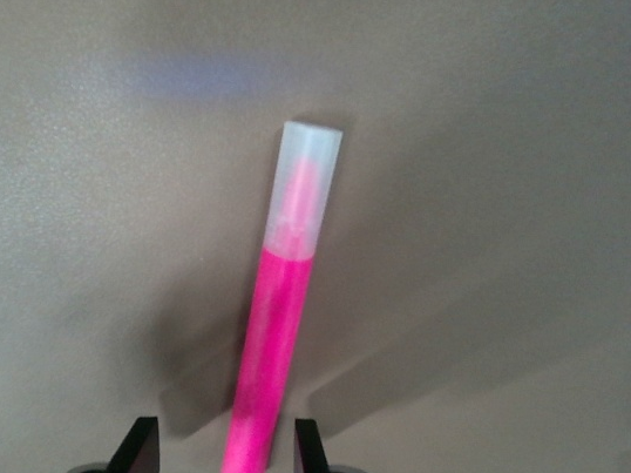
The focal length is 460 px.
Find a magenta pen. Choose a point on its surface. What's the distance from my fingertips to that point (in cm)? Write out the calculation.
Where the fingertips would meet: pixel (228, 444), depth ≈ 16.4 cm
Magenta pen: pixel (309, 148), depth ≈ 12.2 cm
Ahead = object depth - fingertip depth = 12.2 - 16.4 = -4.2 cm
Right of the fingertips ≈ 2.4 cm
Down from the fingertips ≈ -9.5 cm
Total distance = √(ahead² + right² + down²) = √((-4.2)² + 2.4² + (-9.5)²) = 10.7 cm
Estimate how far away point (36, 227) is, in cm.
13.8
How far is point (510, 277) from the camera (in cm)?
14.5
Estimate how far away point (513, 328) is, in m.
0.152
